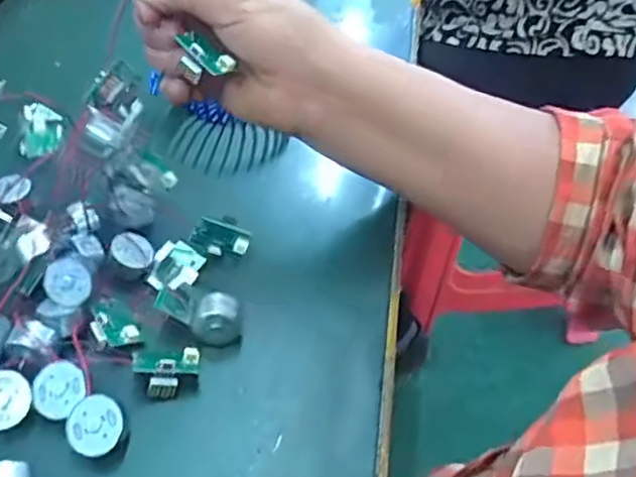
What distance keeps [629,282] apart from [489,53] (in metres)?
0.480

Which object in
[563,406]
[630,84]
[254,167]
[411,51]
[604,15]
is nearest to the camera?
[563,406]

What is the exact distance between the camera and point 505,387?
1.073 metres

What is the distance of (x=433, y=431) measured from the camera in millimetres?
1040

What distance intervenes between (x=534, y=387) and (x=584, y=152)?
796mm

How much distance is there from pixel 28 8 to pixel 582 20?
22.78 inches

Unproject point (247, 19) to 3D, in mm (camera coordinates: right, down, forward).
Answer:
(-34, -104, 289)

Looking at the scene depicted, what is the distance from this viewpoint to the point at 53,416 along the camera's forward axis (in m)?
0.270

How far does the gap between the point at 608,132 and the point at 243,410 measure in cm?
24.6

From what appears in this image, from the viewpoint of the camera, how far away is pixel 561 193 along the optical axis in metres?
0.352

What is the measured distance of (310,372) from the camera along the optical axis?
1.023 feet

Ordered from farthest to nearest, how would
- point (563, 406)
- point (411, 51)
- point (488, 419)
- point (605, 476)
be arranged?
point (488, 419), point (411, 51), point (563, 406), point (605, 476)

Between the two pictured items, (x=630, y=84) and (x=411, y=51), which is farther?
(x=630, y=84)

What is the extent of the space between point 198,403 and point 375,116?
0.538ft

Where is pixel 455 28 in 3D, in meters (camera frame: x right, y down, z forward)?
(0.166, -0.258, 0.771)

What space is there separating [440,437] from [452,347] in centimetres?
15.0

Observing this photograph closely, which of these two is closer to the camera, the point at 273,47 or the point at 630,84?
the point at 273,47

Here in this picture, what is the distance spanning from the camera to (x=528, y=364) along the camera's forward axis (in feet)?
3.554

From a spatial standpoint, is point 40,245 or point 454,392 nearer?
point 40,245

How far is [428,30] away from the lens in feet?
2.645

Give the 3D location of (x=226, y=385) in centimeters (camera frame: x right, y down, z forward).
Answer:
(-4.4, 6.9, 29.9)

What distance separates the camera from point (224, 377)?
0.991 ft

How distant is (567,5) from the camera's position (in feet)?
2.299
